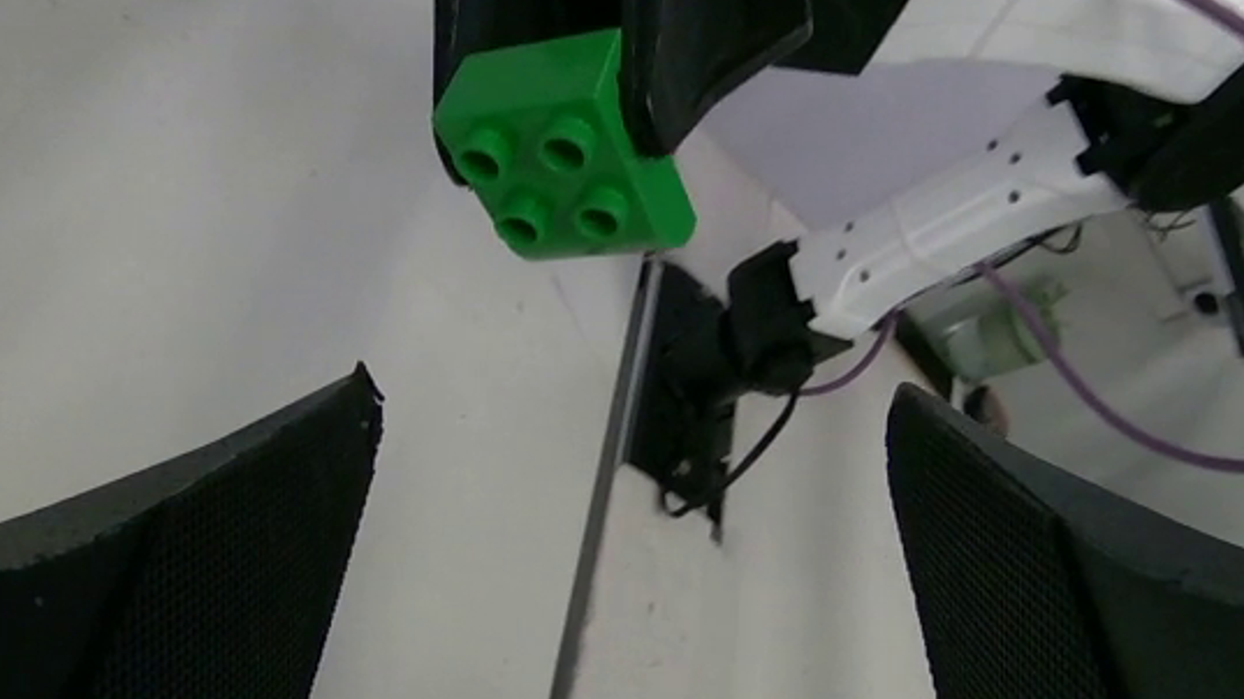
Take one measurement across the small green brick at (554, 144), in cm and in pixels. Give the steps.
Real span ≈ 4.0 cm
Opposite edges: (513, 48), (600, 252)
Span in pixels = √((600 - 513)² + (252 - 48)²) = 222 px
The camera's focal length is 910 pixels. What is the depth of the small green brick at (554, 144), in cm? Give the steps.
Distance = focal length × real span / span in pixels = 910 × 4.0 / 222 = 16.4 cm
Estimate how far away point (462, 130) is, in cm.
15.6
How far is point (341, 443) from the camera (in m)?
0.13
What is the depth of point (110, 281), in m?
0.42
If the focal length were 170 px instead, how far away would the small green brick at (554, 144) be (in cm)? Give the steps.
Distance = focal length × real span / span in pixels = 170 × 4.0 / 222 = 3.1 cm
